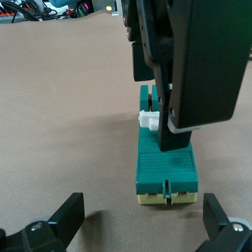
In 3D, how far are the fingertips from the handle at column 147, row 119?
6.9 centimeters.

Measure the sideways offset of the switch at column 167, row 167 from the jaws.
1.8 centimeters right.

